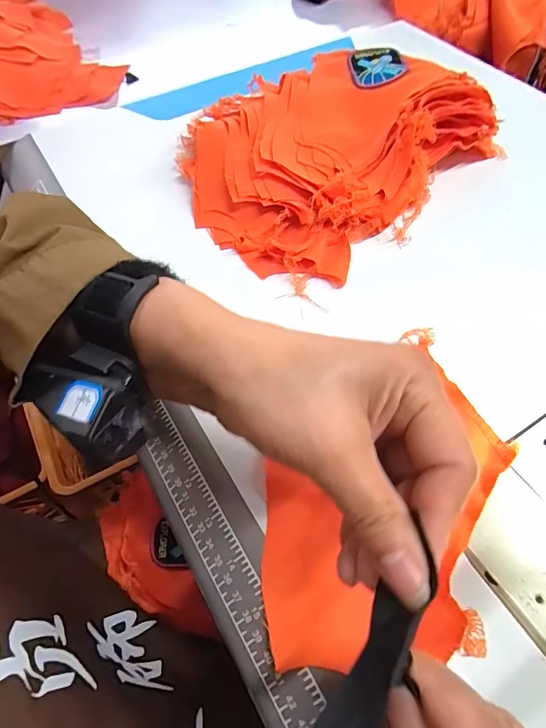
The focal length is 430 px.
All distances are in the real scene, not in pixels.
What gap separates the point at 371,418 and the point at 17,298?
17.0 cm

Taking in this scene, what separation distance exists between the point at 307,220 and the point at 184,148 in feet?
0.549

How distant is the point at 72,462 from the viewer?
0.848 m

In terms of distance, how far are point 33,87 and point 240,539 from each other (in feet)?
1.719

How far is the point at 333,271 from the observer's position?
325mm

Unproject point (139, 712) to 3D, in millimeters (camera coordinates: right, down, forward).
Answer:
(-75, 197, 243)

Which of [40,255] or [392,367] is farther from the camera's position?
[40,255]

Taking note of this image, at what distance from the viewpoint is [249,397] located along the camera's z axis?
0.158 metres

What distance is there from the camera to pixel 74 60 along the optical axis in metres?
0.524

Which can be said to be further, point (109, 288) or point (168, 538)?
point (168, 538)

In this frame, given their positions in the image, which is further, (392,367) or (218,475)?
(218,475)

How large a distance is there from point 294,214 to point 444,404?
229mm

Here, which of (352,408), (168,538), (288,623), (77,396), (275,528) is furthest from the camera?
(168,538)

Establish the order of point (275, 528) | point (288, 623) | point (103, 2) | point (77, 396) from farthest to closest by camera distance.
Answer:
point (103, 2) → point (275, 528) → point (288, 623) → point (77, 396)

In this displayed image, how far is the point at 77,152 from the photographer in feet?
1.493

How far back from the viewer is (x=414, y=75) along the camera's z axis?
38.1 cm

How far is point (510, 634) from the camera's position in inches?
8.02

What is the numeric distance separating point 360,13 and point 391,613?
2.601ft

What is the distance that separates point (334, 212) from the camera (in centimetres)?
33.0

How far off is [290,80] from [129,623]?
47.3 cm

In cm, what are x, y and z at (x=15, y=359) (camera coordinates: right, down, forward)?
(-12.0, -0.2, 20.1)

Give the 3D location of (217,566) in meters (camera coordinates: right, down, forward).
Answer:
(-0.030, 0.109, 0.232)

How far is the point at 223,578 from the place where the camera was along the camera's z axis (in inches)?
9.02
